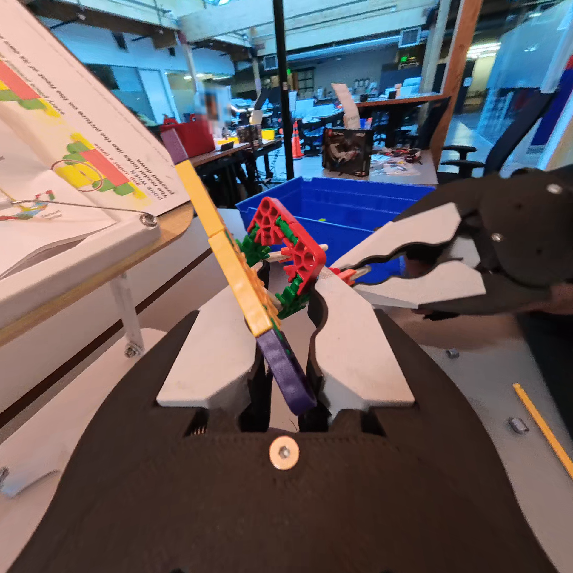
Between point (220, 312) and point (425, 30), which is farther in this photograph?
point (425, 30)

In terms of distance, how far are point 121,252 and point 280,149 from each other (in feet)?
15.391

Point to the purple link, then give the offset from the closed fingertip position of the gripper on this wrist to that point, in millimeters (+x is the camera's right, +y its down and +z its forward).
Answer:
[285, 372], offset (0, 42, -77)

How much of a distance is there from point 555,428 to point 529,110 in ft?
7.172

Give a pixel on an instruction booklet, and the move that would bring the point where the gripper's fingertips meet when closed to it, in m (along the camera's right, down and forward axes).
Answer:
[77, 149], offset (-0.167, -0.094, 0.040)

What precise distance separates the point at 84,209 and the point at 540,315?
0.453 m

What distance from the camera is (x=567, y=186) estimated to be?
14.6 cm

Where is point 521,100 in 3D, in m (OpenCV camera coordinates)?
(3.713, -2.936, 3.793)

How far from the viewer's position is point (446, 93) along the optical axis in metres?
2.899

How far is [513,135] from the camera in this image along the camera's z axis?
151.0 centimetres

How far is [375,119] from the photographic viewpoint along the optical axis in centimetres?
272.6

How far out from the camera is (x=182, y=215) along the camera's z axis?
0.229 metres

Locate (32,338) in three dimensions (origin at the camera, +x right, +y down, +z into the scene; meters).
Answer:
(-0.366, 0.075, 0.347)

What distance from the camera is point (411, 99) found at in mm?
2012

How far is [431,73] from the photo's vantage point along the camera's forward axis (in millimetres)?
4662

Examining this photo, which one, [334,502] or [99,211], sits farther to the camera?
[99,211]

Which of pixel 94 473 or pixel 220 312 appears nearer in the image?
pixel 94 473

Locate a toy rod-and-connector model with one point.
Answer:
(288, 248)

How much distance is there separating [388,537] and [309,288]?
0.286 ft

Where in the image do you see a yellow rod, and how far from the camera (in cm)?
[546, 432], 19.7 cm

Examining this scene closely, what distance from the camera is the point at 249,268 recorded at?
0.094 metres

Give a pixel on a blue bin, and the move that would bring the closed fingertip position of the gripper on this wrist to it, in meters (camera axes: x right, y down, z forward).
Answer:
[341,214], offset (0.121, -0.145, 0.381)
